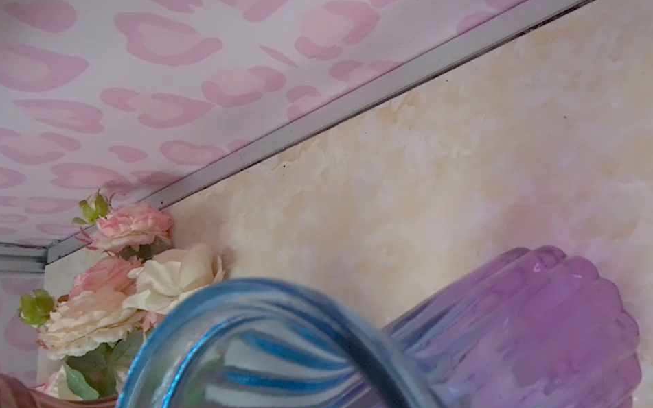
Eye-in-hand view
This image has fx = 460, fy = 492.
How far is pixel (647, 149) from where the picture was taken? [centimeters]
23.3 cm
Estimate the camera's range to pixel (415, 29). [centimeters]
35.9 cm
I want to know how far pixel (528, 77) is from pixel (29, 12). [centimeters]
32.6 cm
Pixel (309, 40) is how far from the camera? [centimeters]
37.4 cm
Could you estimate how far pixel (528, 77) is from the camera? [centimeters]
29.5 cm
